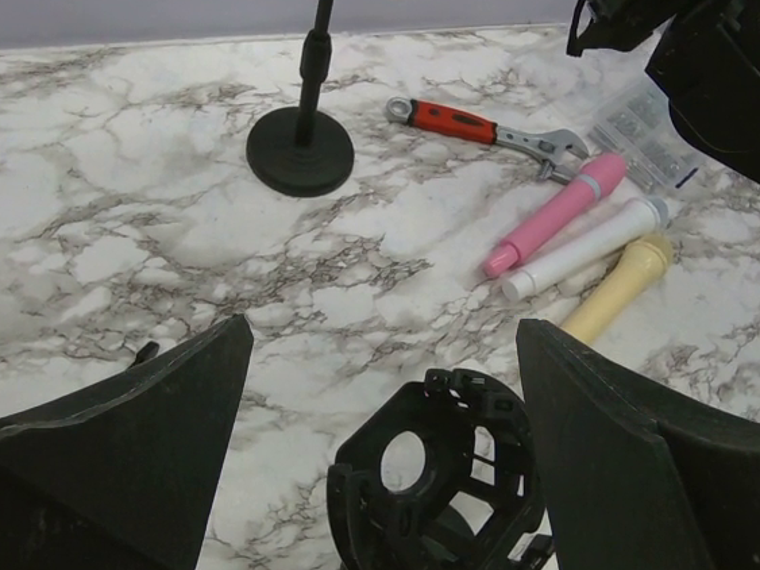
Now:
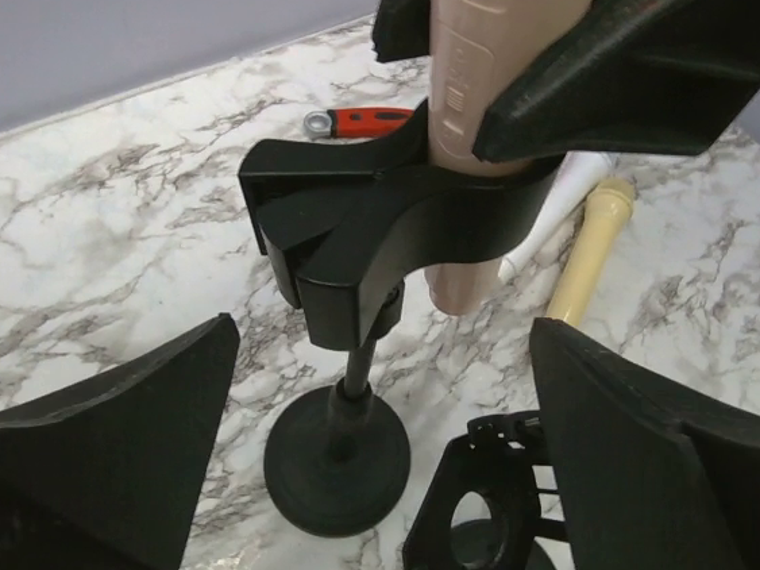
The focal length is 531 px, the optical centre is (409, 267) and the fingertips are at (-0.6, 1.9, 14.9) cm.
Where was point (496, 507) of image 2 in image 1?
[430, 453]
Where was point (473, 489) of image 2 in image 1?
[414, 430]
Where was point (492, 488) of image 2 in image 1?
[432, 435]
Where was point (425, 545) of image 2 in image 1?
[358, 453]
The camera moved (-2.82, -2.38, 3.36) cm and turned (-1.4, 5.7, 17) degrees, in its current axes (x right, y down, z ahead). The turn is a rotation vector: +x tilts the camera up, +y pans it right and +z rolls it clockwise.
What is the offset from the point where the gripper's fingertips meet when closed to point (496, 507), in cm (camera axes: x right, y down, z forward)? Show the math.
Match in image 1: (430, 453)
Lens distortion: small
Without the rotation = (430, 453) rotated by (1.4, -5.7, -17) degrees = (429, 432)
Disparity in y = 432 − 507 = -75 px
Pixels from centre = 432 − 267 = 165 px
Depth = (focal length × move down − pixels from centre × move ahead) / disparity = (531 × (-2.38) − 165 × 3.36) / (-75) = (-1263.78 − 554.4) / (-75) = -1818.18 / (-75) = 24.2 cm
Right of the camera = (x − centre x) × depth / focal length = (496 − 409) × 24.2 / 531 = 4.0 cm
Down from the camera = (y − centre y) × depth / focal length = (507 − 267) × 24.2 / 531 = 10.9 cm
From the fingertips = (right, down, depth) − fingertips = (4.0, 10.9, 24.2) − (-0.6, 1.9, 14.9) = (4.6, 9.0, 9.3) cm
Between the fingers? no
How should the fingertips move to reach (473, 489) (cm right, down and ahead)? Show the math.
Match in image 1: (414, 430)
Lens distortion: small
Without the rotation = (414, 430) rotated by (1.4, -5.7, -17) degrees = (407, 415)
Disparity in y = 415 − 489 = -74 px
Pixels from centre = 415 − 267 = 148 px
Depth = (focal length × move down − pixels from centre × move ahead) / disparity = (531 × (-2.38) − 148 × 3.36) / (-74) = (-1263.78 − 497.28) / (-74) = -1761.06 / (-74) = 23.8 cm
Right of the camera = (x − centre x) × depth / focal length = (473 − 409) × 23.8 / 531 = 2.9 cm
Down from the camera = (y − centre y) × depth / focal length = (489 − 267) × 23.8 / 531 = 10.0 cm
From the fingertips = (right, down, depth) − fingertips = (2.9, 10.0, 23.8) − (-0.6, 1.9, 14.9) = (3.5, 8.1, 8.9) cm
Between the fingers? no
